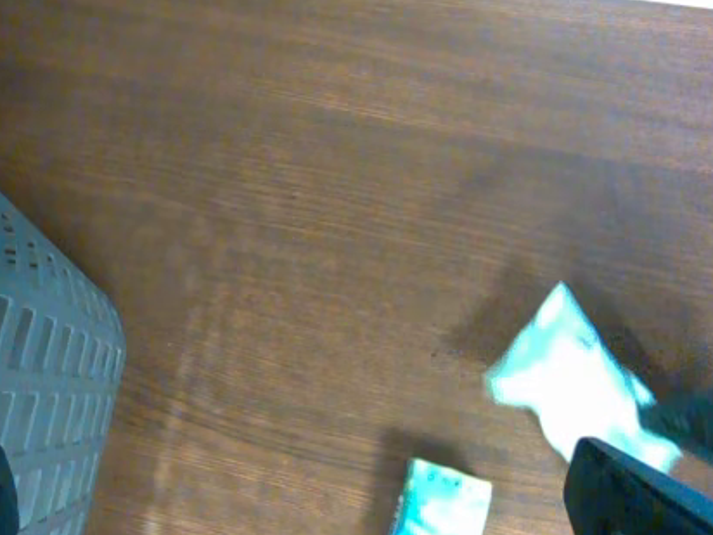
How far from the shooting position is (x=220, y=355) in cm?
40.8

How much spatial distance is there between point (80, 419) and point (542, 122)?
400 mm

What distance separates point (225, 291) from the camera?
421 mm

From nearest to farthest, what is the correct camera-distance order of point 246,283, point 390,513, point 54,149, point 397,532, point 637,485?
point 637,485, point 397,532, point 390,513, point 246,283, point 54,149

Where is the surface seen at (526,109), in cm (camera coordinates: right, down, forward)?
(13.4, -12.6, 46.7)

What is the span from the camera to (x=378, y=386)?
15.95 inches

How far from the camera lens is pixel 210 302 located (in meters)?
0.418

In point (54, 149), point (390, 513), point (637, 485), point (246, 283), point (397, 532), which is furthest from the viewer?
point (54, 149)

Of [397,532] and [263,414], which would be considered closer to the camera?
[397,532]

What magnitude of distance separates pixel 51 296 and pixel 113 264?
7.23 inches

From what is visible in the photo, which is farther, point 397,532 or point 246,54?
point 246,54

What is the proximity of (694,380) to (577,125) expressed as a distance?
206mm

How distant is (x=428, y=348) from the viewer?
413 mm

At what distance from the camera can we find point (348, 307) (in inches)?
16.55

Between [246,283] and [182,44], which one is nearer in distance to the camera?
[246,283]

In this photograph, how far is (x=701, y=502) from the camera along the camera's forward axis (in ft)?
0.257

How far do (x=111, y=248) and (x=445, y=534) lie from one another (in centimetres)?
31.7

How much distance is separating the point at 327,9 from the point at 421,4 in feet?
0.263

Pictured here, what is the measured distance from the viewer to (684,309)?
42.5 cm

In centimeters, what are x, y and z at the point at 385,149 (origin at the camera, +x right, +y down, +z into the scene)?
(2.1, -9.4, 45.6)

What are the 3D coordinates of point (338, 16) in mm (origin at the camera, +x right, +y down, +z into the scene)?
(-17, -217, 489)

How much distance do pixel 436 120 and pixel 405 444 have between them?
0.253 meters

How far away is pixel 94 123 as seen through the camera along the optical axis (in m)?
0.458
